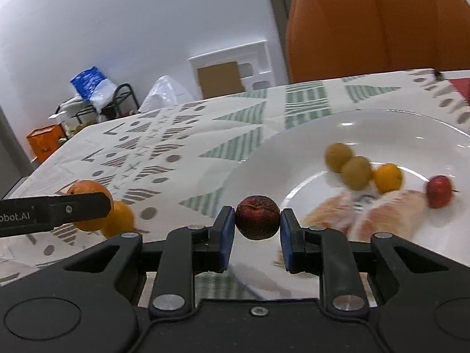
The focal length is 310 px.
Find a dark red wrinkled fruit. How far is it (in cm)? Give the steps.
Position in the image: (257, 217)
Edge pixels: (257, 195), (257, 240)
Apparent size = 240 - 195 = 45 px
Actual size: about 1.9 cm
Distance = focal length * actual size / apparent size = 310 * 1.9 / 45 = 13.1 cm
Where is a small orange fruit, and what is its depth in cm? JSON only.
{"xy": [388, 178], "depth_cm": 21.7}
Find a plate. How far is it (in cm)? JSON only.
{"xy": [280, 157], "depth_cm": 26.9}
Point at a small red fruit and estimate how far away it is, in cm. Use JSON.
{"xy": [439, 191], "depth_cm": 18.9}
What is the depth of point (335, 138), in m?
0.276
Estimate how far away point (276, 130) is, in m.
0.359
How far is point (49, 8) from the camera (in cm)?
163.1
